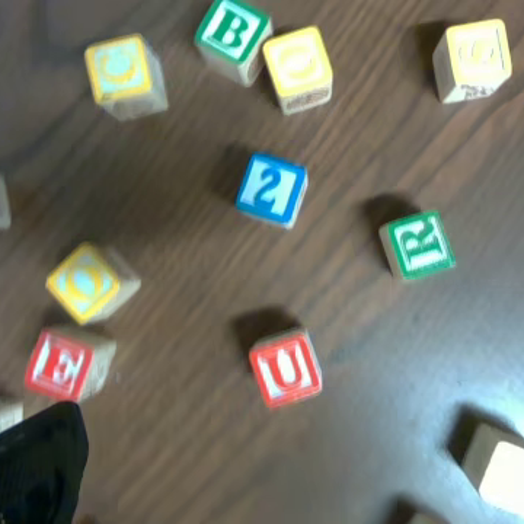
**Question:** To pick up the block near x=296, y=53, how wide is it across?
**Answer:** 3.0 centimetres

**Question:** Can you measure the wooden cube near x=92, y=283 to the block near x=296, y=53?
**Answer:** 15.6 centimetres

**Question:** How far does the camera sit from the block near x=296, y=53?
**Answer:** 24.0 centimetres

